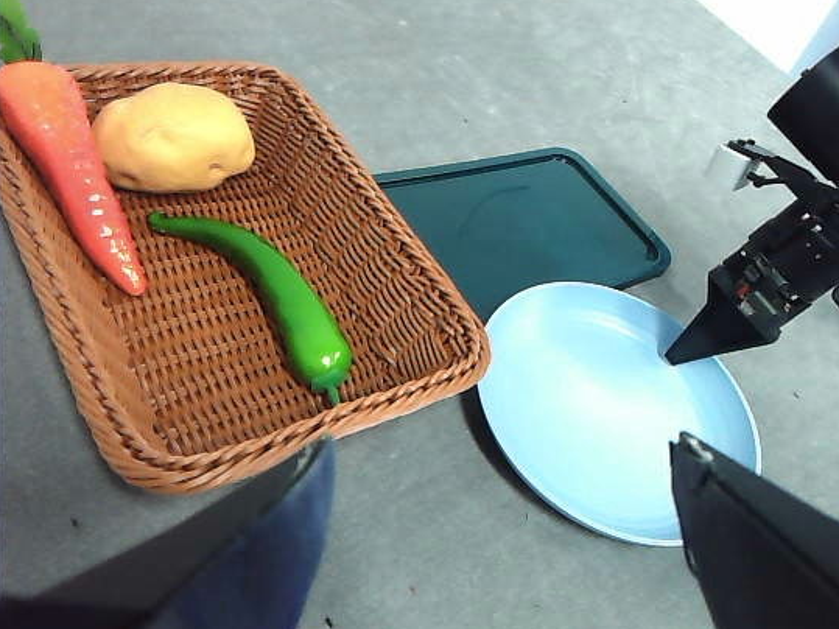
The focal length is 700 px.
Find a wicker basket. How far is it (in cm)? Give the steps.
Location: (403, 274)
Edges: (44, 319), (377, 185)
Size in the image = √((377 − 44)² + (319 − 185)²) = 359 px
Actual size ≈ 20.4 cm
Depth = focal length × actual size ÷ size in the image = 700 × 20.4 ÷ 359 = 39.8 cm
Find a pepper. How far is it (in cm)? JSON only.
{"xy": [268, 296], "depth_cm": 39.7}
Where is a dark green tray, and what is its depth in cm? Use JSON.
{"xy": [533, 221], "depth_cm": 57.7}
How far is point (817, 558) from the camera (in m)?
0.085
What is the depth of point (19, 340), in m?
0.364
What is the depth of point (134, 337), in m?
0.375
